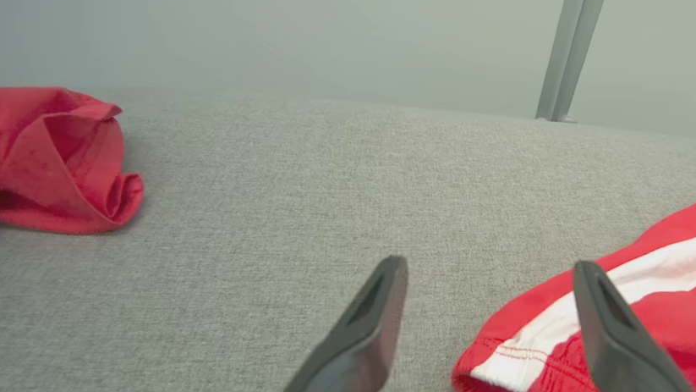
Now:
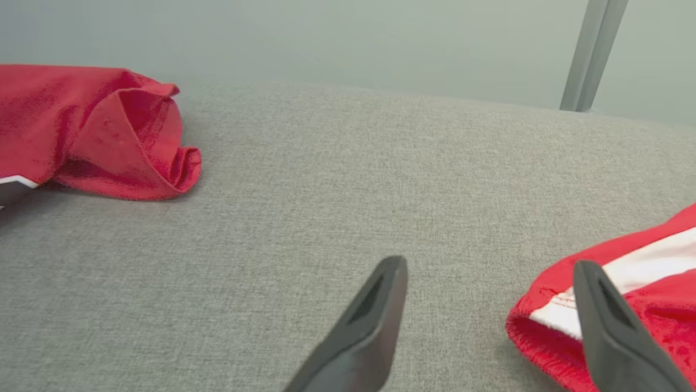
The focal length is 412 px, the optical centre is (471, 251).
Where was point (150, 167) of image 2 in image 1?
[82, 198]
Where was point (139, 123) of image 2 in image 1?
[69, 150]
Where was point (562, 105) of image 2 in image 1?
[537, 115]
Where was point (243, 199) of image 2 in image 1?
[188, 229]
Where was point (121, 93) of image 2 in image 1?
[46, 119]
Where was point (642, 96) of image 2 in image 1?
[617, 102]
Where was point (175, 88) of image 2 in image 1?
[115, 107]
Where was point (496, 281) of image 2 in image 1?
[465, 314]
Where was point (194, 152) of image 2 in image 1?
[134, 179]
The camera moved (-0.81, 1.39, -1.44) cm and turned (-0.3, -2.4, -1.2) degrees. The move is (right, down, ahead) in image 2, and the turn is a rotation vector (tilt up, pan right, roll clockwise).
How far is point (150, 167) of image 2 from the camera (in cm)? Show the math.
In image 1: (82, 198)
Lens distortion: too large to triangulate
Estimated depth ≈ 20.6 cm
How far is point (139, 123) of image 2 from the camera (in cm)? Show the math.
In image 1: (69, 150)
Lens distortion: too large to triangulate
Estimated depth ≈ 21.4 cm
